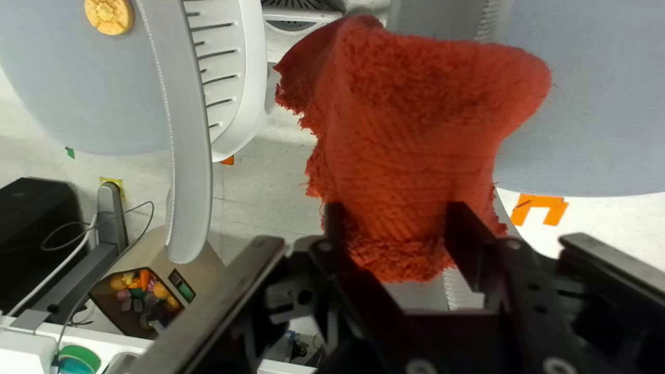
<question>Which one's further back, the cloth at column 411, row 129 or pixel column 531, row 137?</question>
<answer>Pixel column 531, row 137.</answer>
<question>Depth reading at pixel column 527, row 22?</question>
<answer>About 20.3 in.</answer>
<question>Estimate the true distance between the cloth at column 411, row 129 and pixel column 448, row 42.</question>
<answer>About 1.2 in.</answer>
